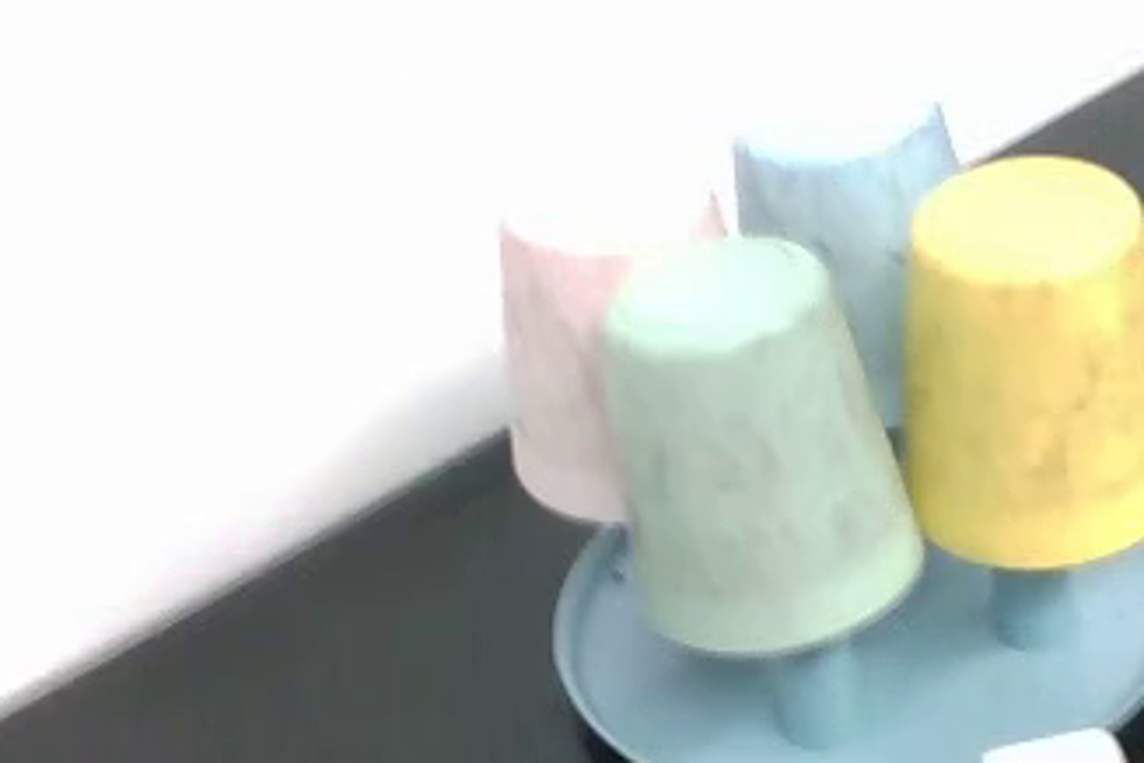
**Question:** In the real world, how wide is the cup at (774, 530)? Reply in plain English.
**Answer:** For the cup at (774, 530), the width is 7 cm.

